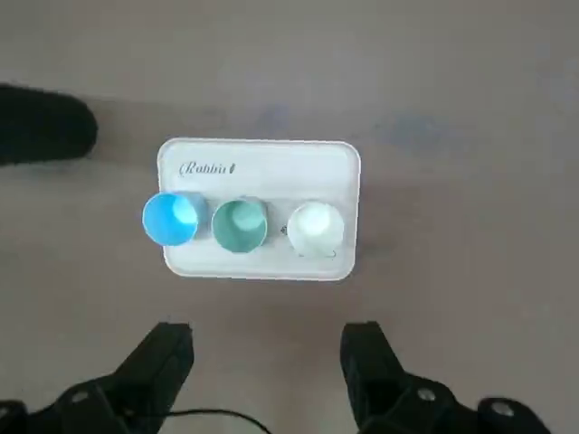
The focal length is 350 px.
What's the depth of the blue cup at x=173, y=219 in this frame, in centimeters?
52.6 centimeters

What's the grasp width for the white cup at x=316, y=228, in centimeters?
8.9 centimeters

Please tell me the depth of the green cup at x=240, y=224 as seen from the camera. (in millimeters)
550 millimeters

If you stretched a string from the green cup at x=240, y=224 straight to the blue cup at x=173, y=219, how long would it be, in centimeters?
10.1 centimeters

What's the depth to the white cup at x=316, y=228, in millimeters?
558 millimeters

